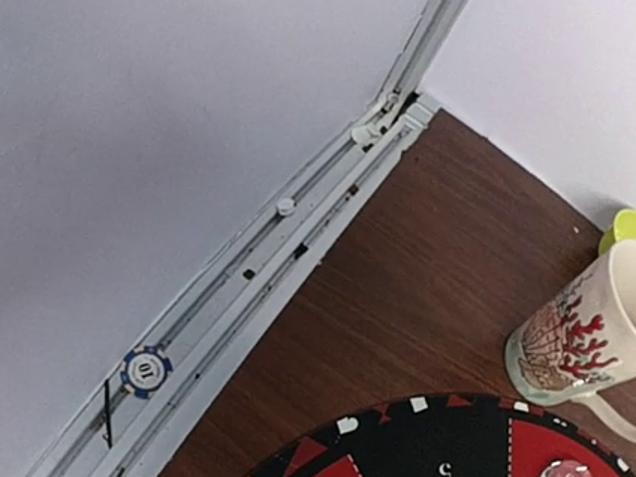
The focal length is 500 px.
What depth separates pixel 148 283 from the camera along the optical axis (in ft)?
1.035

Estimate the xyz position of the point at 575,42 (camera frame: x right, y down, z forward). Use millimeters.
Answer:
(251, -201, 432)

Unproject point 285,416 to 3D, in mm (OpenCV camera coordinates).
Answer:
(-23, 117, 317)

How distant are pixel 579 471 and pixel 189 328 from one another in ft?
1.098

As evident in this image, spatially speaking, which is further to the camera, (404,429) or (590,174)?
(590,174)

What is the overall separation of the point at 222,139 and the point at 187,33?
105 millimetres

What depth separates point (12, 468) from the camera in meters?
0.260

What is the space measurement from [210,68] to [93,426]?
25.8 cm

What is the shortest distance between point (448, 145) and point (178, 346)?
33.2 cm

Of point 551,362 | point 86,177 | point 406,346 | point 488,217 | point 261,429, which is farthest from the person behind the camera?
point 488,217

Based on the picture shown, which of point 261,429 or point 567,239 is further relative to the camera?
point 567,239

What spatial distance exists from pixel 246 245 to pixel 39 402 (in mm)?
222

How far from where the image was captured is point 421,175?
47.3 centimetres

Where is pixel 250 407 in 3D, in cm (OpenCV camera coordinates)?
(-4.5, 10.9, 31.4)

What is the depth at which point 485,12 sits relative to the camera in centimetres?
46.8

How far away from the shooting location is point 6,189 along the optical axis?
0.144 metres

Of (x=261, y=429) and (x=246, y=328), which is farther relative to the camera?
(x=246, y=328)

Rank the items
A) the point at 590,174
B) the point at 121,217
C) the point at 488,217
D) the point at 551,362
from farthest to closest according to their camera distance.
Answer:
the point at 590,174 → the point at 488,217 → the point at 551,362 → the point at 121,217

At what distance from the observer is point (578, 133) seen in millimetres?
489

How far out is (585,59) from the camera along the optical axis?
1.432 ft

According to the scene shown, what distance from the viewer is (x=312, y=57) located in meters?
0.316

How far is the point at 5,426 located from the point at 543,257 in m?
0.470

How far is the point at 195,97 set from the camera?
222 millimetres
